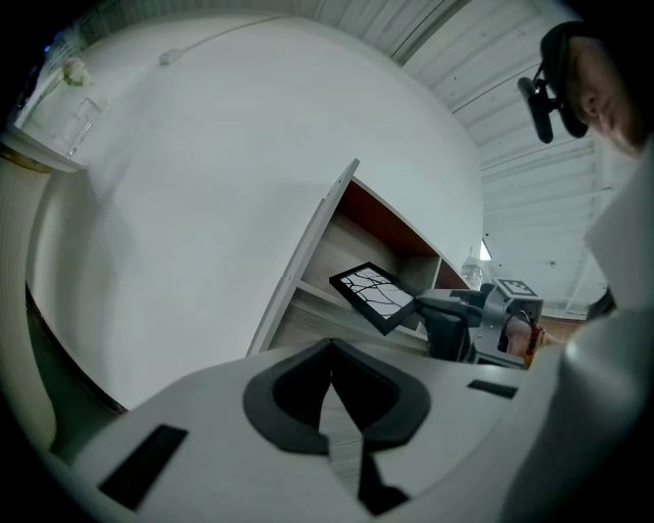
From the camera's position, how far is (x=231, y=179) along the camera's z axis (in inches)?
12.18

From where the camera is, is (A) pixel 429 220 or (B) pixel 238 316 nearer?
(B) pixel 238 316

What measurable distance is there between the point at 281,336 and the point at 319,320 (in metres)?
0.101

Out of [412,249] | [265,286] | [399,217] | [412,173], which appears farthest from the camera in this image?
[412,173]

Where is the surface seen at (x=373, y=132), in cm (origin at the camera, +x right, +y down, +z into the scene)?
(16.7, -47.8, 45.5)

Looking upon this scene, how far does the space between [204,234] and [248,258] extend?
118mm

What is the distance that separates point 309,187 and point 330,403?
644mm

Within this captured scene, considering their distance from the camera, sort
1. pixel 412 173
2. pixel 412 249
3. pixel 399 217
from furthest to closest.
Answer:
pixel 412 173 → pixel 412 249 → pixel 399 217

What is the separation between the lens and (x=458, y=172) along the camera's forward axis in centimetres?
66.8

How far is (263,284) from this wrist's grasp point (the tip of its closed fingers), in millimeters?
274

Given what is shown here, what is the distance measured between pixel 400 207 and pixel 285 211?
0.373 m

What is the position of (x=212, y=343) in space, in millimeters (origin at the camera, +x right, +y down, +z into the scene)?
(-274, 193, 289)

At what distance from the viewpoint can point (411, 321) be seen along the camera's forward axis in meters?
0.345

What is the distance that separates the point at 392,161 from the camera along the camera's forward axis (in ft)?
1.567

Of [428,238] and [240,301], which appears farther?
[428,238]

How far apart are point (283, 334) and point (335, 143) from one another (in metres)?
0.556

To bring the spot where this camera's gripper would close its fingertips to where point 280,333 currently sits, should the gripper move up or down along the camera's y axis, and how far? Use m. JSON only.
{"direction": "down", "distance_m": 0.117}

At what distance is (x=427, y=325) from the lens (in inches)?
8.50

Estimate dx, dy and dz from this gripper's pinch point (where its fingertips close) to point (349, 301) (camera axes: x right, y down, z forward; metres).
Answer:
(0.029, 0.013, 0.143)

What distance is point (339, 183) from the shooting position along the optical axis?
268mm

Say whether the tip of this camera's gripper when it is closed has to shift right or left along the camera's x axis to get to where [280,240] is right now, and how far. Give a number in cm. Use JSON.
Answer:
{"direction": "left", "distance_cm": 11.9}

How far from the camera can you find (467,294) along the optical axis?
175mm

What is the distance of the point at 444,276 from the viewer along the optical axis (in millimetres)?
447

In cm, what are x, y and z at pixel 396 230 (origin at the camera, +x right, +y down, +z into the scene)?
(16.6, -7.7, 35.0)

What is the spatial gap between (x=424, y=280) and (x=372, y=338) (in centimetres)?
22.7

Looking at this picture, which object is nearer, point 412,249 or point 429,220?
point 412,249

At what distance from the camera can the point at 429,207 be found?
0.538 metres
